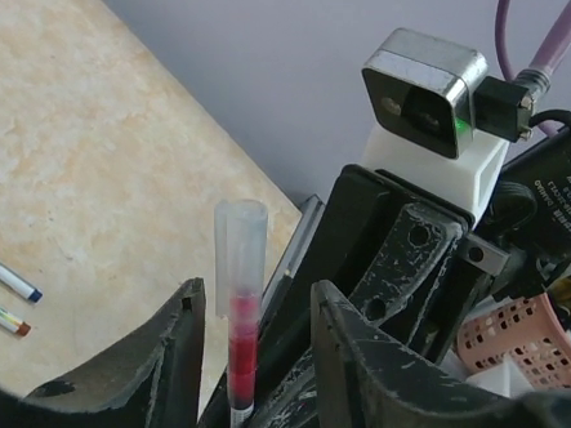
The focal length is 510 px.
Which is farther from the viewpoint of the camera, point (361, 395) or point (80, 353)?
point (80, 353)

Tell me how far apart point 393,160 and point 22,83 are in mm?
430

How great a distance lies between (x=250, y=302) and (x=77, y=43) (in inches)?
21.82

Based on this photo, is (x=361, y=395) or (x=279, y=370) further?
(x=279, y=370)

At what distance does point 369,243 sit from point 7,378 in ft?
0.920

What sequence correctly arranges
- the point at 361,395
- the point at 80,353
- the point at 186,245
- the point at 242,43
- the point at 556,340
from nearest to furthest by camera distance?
1. the point at 361,395
2. the point at 80,353
3. the point at 186,245
4. the point at 242,43
5. the point at 556,340

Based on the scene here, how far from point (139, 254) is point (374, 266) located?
33.8 cm

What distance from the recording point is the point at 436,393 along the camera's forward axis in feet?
0.229

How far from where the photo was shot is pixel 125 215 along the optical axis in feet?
1.643

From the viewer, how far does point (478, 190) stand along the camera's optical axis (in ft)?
0.683

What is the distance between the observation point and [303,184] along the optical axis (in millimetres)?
800

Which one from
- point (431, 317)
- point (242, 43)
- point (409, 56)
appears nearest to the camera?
point (409, 56)

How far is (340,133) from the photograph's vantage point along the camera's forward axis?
74.4cm

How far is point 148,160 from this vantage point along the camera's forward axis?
1.878 feet

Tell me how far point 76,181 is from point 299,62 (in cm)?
36.6

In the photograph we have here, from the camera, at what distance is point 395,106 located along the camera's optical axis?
20.3cm

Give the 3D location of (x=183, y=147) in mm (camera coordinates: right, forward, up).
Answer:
(-129, 633, 84)

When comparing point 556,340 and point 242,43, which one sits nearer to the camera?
point 242,43

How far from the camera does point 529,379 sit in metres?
0.821

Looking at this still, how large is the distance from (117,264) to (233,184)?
24.2cm

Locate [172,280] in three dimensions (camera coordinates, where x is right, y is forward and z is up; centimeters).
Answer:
(-11.4, 50.0, -6.7)

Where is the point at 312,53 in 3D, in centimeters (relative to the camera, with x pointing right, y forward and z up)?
(3.6, 69.9, 22.0)

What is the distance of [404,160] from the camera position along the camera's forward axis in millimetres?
222
